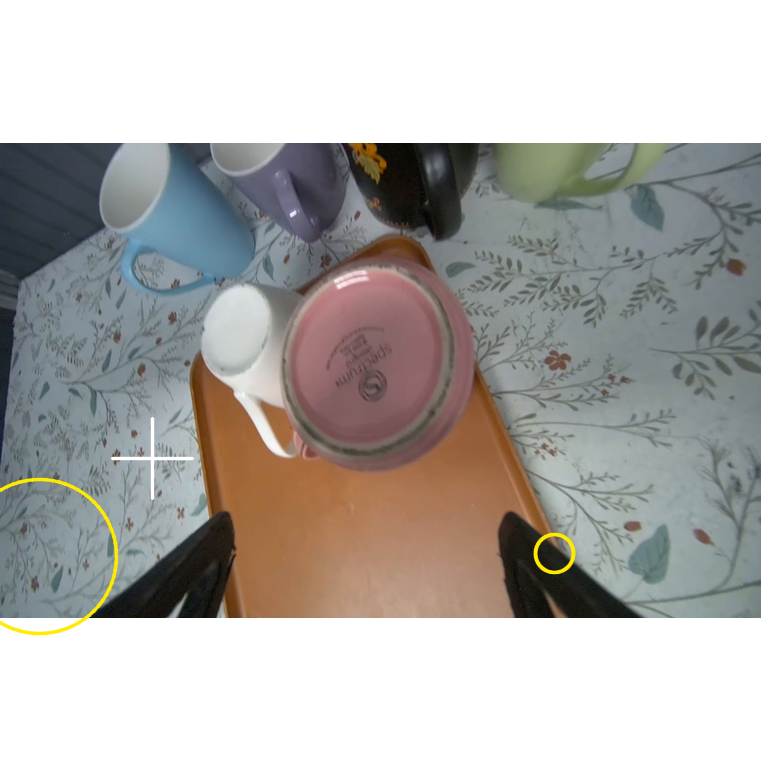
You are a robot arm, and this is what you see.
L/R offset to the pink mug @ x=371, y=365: Right 3 millimetres.
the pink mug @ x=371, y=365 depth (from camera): 109 millimetres.
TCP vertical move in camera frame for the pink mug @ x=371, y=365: Up.
